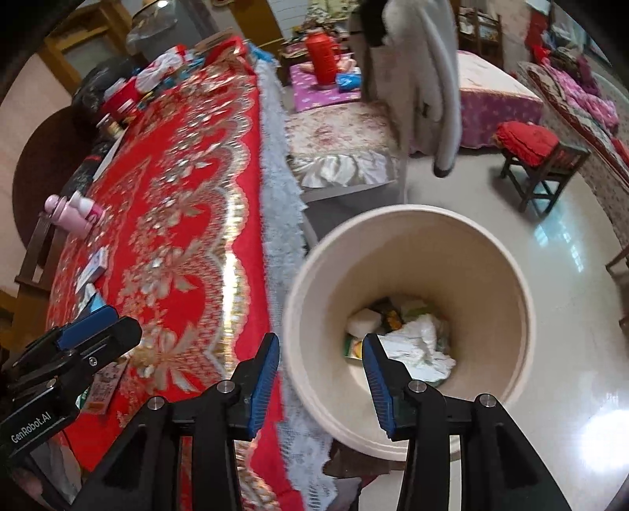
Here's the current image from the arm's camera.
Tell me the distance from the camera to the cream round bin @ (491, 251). I'd say 8.6 inches.
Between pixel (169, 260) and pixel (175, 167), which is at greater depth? I think pixel (175, 167).
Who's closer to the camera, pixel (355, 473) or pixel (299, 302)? Pixel (299, 302) is nearer the lens.
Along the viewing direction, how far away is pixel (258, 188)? I'd estimate 11.5 inches.
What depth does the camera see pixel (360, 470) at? I'd say 14.2 inches.
